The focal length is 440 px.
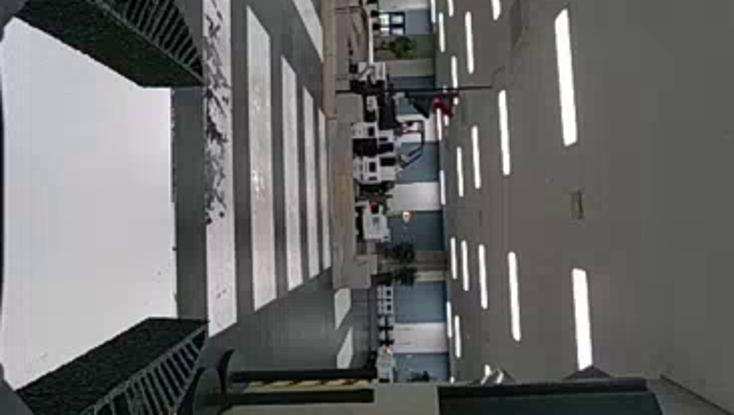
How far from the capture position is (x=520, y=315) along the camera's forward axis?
6055 mm

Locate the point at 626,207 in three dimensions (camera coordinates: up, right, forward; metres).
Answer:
(0.000, 1.863, 3.103)

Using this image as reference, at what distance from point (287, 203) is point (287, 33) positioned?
5.787 feet

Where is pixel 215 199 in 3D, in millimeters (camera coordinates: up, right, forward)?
(47, -875, 2518)

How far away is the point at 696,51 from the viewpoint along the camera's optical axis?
7.566ft

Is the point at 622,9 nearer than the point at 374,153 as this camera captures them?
Yes

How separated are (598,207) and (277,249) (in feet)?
8.821

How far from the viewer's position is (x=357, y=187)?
9.662 m

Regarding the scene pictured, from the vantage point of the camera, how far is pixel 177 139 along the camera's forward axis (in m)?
2.105

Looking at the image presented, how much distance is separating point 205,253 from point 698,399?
2823mm

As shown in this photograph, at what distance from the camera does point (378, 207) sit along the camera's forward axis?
953.5 cm

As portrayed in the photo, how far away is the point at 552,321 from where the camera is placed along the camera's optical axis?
4768mm

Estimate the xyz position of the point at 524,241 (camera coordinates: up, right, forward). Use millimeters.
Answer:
(-445, 2057, 5690)

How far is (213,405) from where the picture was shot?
2.208 meters

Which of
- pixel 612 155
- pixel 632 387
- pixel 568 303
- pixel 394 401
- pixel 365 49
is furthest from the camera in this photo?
pixel 365 49

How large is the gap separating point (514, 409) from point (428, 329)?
12.294 meters

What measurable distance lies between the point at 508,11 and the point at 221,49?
4.644 meters

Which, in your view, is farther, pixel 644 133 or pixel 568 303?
pixel 568 303

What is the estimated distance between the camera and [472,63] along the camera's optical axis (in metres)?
8.407

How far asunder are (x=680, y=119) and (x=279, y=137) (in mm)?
2994

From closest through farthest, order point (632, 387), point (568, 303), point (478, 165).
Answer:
point (632, 387), point (568, 303), point (478, 165)

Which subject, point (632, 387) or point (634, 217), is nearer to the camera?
point (632, 387)

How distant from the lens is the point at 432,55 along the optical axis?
42.853ft
